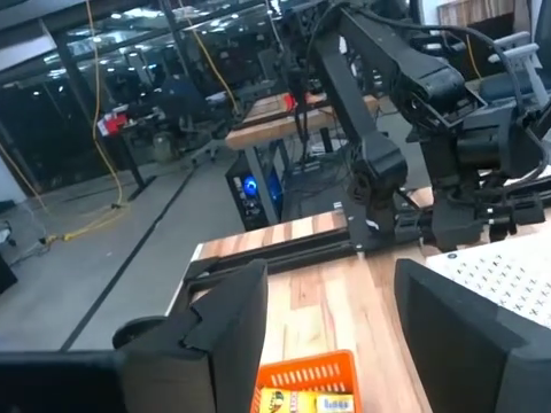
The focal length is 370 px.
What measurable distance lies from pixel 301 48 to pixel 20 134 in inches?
211.29

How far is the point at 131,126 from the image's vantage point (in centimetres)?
445.8

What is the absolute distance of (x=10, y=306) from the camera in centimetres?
297.6

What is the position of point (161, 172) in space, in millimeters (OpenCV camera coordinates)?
(-1540, -459, 5165)

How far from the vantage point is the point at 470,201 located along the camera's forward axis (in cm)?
42.2

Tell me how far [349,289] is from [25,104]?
5398 millimetres

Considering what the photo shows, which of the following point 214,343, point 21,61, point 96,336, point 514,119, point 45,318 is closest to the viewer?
point 214,343

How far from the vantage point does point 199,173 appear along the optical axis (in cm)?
470.3

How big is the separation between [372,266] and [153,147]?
15.859 feet

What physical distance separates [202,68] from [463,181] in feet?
14.974

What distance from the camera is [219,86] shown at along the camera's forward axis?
15.138ft

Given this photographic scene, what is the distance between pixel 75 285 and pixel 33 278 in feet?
2.174

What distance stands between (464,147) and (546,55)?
227.0 cm

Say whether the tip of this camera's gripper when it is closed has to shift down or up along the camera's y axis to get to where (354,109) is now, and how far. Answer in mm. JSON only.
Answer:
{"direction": "up", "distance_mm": 170}

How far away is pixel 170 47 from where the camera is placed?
4.568m

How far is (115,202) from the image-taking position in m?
4.595

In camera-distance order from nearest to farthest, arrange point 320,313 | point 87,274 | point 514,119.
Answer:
point 514,119, point 320,313, point 87,274

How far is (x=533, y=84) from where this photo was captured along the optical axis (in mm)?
2038

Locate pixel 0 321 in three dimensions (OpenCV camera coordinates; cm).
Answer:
(-199.2, 83.9, 281.4)

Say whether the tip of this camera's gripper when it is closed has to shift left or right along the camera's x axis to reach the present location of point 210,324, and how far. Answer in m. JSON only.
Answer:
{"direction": "left", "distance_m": 0.030}

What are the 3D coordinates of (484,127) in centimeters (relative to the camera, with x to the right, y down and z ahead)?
(22.5, -8.5, 38.3)

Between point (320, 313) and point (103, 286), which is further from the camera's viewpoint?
point (103, 286)

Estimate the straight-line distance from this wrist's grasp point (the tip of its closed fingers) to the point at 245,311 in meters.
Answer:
0.040

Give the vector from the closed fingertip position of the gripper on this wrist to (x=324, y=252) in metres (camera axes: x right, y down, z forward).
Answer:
(0.068, 0.061, 0.537)

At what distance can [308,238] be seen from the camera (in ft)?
2.314

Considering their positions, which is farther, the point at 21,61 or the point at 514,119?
the point at 21,61

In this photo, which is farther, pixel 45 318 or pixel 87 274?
pixel 87 274
